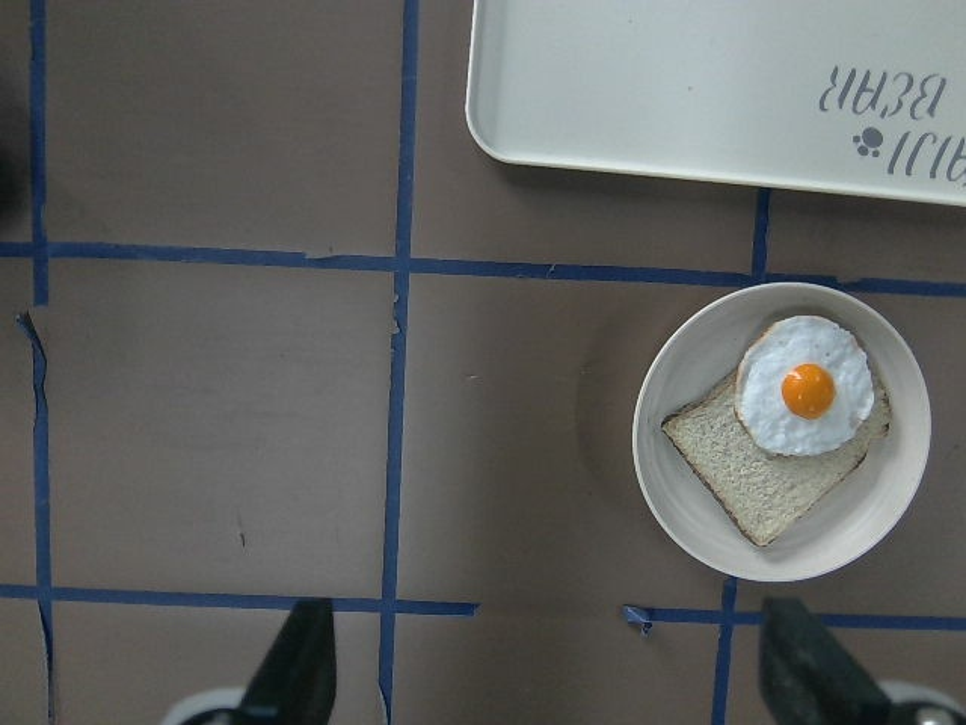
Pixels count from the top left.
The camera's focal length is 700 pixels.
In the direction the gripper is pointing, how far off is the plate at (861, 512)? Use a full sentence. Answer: The forward distance from the fingertips along the gripper's pointing direction to the plate at (861, 512) is 12.3 inches.
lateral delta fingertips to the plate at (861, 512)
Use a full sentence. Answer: Relative to the jaws, the side-to-side position of the plate at (861, 512) is 9.6 inches right.
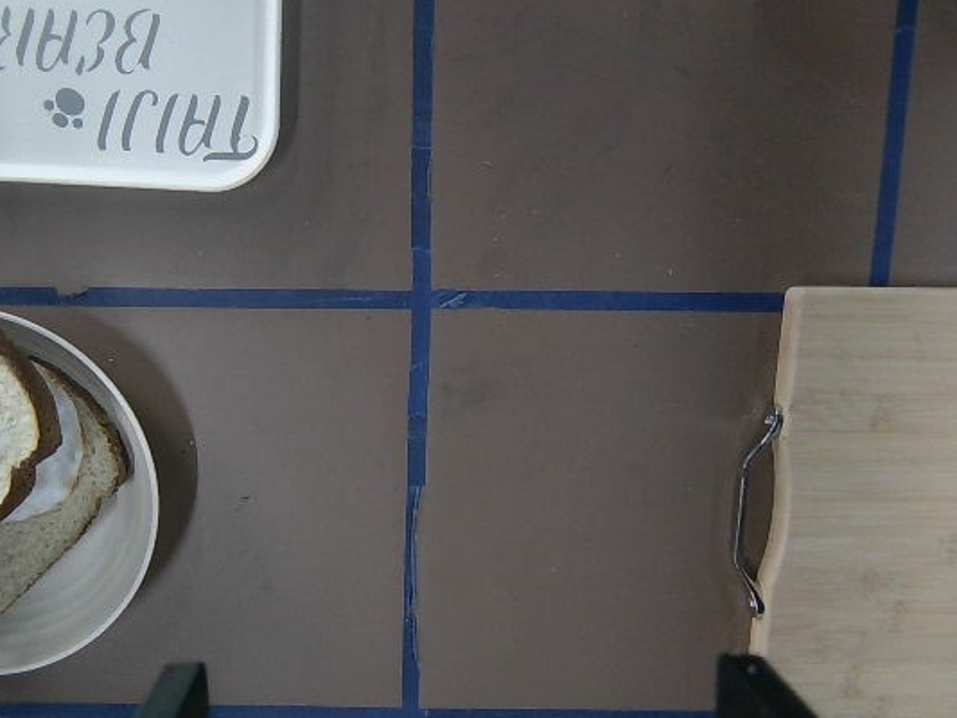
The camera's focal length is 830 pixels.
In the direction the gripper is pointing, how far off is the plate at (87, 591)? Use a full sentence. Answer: The forward distance from the fingertips along the gripper's pointing direction to the plate at (87, 591) is 11.4 inches.
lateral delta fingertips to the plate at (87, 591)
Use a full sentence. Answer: Relative to the jaws, the side-to-side position of the plate at (87, 591) is 7.2 inches left.
